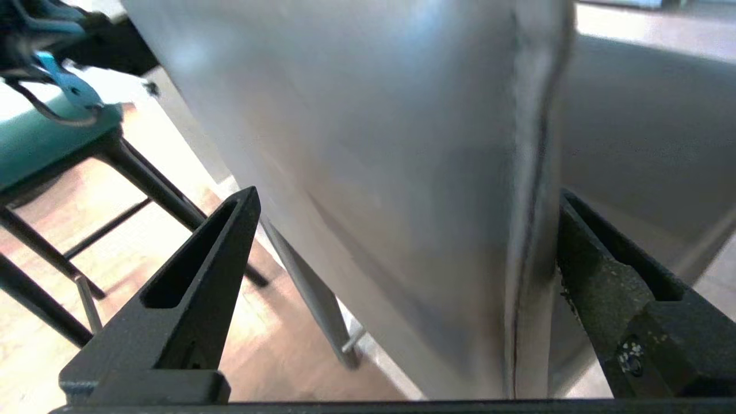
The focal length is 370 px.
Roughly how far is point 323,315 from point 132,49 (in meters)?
0.486

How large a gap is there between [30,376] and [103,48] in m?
1.238

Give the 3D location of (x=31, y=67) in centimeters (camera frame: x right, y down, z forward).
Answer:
(-27.6, -11.6, 30.1)

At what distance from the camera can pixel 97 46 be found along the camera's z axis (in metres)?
0.299

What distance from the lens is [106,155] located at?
0.667 m

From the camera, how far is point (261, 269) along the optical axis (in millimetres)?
1035

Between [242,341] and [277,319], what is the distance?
3.81 inches

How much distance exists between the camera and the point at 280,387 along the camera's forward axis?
31.72 inches

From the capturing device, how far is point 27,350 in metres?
1.133

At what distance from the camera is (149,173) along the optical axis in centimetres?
73.3

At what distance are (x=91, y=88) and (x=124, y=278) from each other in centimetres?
109.3

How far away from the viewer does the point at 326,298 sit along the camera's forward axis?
62.4cm

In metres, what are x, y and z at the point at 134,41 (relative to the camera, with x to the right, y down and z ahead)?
(-0.198, -0.141, 0.309)

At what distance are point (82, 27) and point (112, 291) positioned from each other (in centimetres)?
111.0

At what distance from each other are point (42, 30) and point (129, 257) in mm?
1098

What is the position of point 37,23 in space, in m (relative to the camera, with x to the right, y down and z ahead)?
(-0.270, -0.151, 0.300)

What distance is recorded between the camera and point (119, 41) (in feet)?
1.000

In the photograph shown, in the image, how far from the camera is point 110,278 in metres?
1.194
